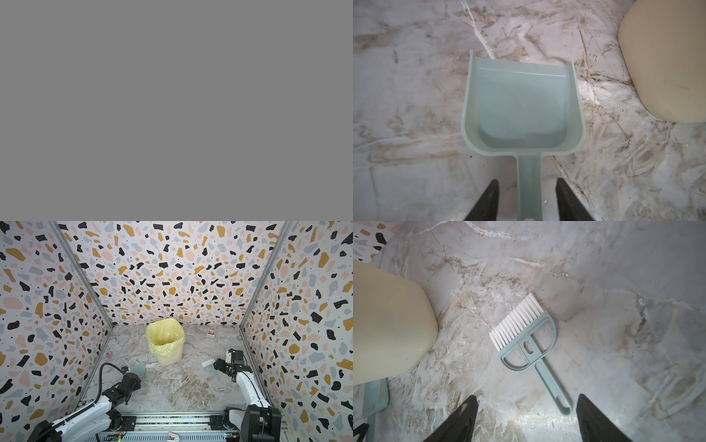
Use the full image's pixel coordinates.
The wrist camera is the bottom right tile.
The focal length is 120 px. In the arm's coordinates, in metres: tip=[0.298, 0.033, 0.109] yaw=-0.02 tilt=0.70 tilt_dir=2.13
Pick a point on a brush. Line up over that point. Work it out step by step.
Brush: pixel (525, 335)
Where the gripper would land: (552, 373)
Gap right in the image ≈ -0.041 m
Gap up in the image ≈ 0.053 m
Image right, in the arm's axes = (cos(yaw), sin(yaw)) = (cos(-0.02), sin(-0.02)) = (1.000, -0.020)
Image up, in the arm's axes = (-sin(yaw), cos(yaw)) = (0.020, 1.000)
Move = gap right * image right + gap up * image up = -0.041 * (1.000, -0.020) + 0.053 * (0.020, 1.000) = (-0.040, 0.054) m
Goal = tip + move = (0.298, 0.033) + (-0.040, 0.054) = (0.258, 0.087) m
Length of the move = sqrt((-0.040)^2 + 0.054^2) = 0.067 m
Lined up already (within 0.02 m)? 0.067 >= 0.02, so no
